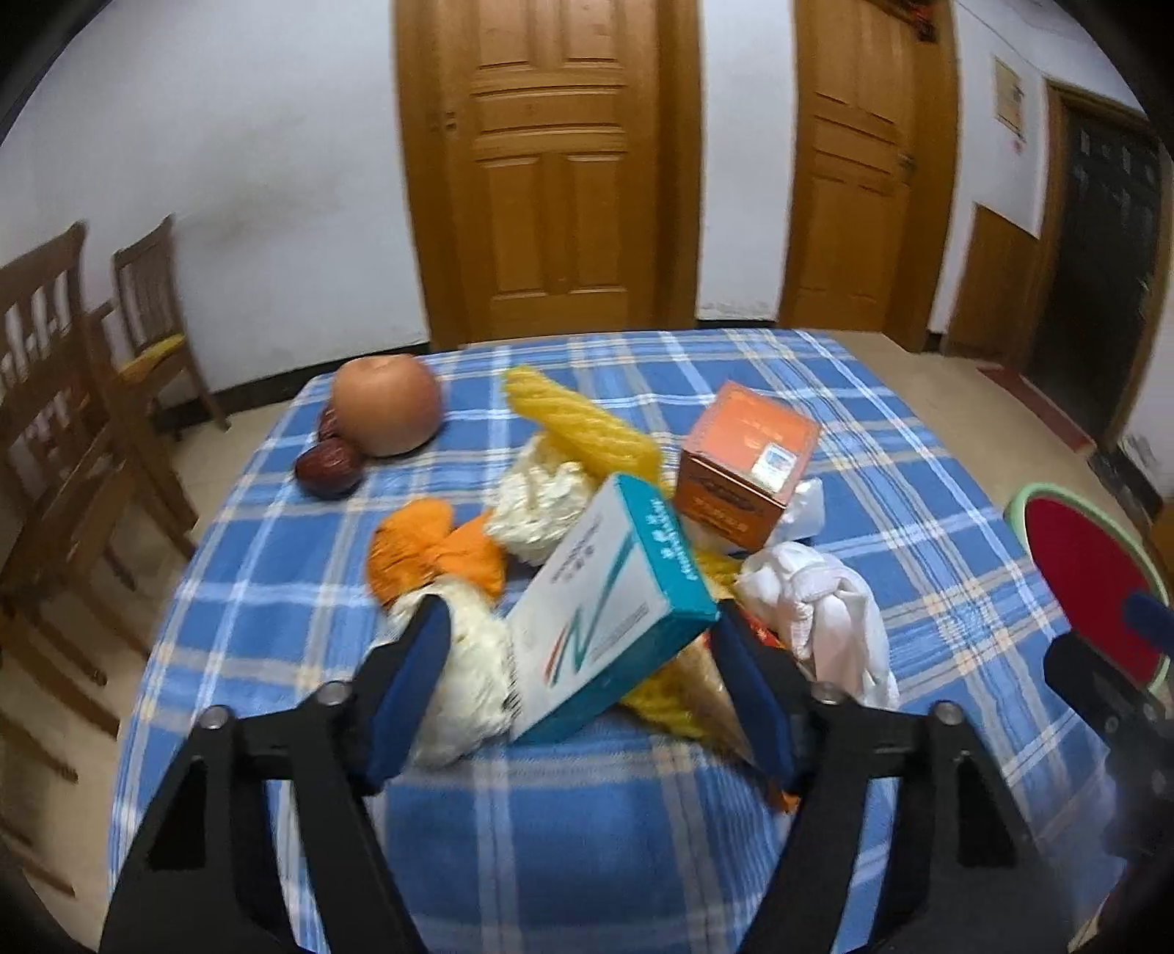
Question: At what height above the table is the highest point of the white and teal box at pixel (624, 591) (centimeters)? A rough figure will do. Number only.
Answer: 8

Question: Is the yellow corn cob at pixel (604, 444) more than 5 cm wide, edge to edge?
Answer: no

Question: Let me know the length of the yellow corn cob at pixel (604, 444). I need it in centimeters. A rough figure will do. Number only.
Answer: 8

